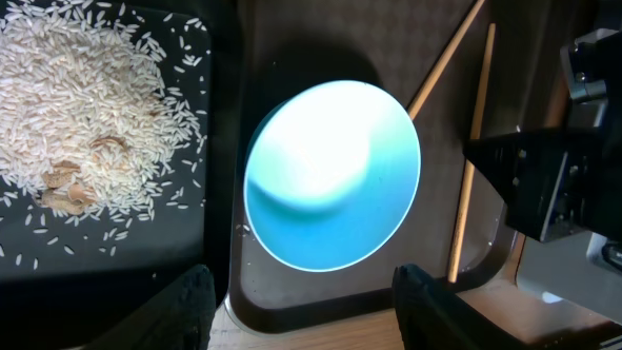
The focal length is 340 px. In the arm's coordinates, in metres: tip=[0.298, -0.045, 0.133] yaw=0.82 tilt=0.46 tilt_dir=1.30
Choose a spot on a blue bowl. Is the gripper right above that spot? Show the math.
Blue bowl: pixel (333, 169)
Going straight down, the gripper lands at: (212, 166)
Error right in the image ~ 0.087 m
Error up in the image ~ -0.011 m
Image right, in the arm's axes = (cos(yaw), sin(yaw)) = (cos(0.82), sin(0.82)) = (0.682, 0.731)
Image up, in the arm's axes = (-sin(yaw), cos(yaw)) = (-0.731, 0.682)
Move = error right * image right + error up * image up = 0.087 * (0.682, 0.731) + (-0.011) * (-0.731, 0.682) = (0.067, 0.056) m
Goal = tip + move = (0.298, -0.045) + (0.067, 0.056) = (0.365, 0.011) m
Distance to move = sqrt(0.067**2 + 0.056**2) = 0.087 m
Lined up (within 0.02 m)? 0.087 >= 0.02, so no
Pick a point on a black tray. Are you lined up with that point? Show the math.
Black tray: pixel (49, 312)
Going straight down, the gripper lands at: (212, 166)
Error right in the image ~ -0.098 m
Error up in the image ~ -0.078 m
Image right, in the arm's axes = (cos(yaw), sin(yaw)) = (cos(0.82), sin(0.82)) = (0.682, 0.731)
Image up, in the arm's axes = (-sin(yaw), cos(yaw)) = (-0.731, 0.682)
Move = error right * image right + error up * image up = -0.098 * (0.682, 0.731) + (-0.078) * (-0.731, 0.682) = (-0.010, -0.125) m
Goal = tip + move = (0.298, -0.045) + (-0.010, -0.125) = (0.288, -0.170) m
Distance to move = sqrt((-0.010)**2 + (-0.125)**2) = 0.125 m
Lined up (within 0.02 m)? 0.125 >= 0.02, so no
